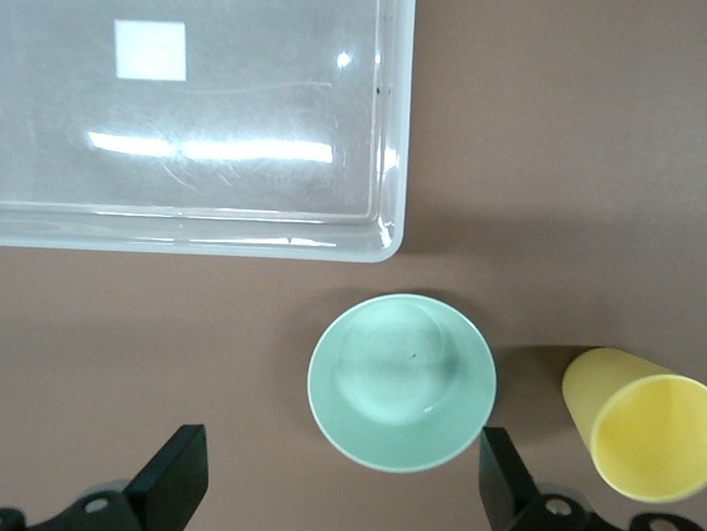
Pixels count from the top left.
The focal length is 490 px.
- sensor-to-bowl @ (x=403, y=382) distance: 35 centimetres
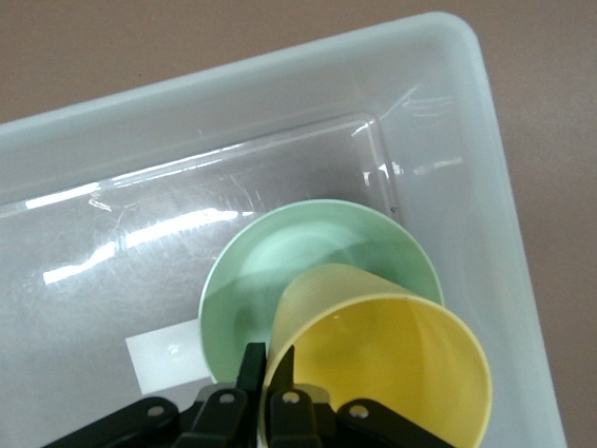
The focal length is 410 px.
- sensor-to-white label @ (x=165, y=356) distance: 24 centimetres
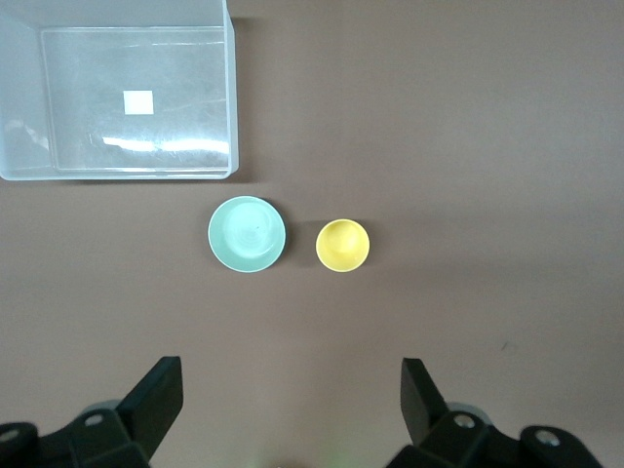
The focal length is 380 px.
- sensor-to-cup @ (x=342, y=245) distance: 61 centimetres
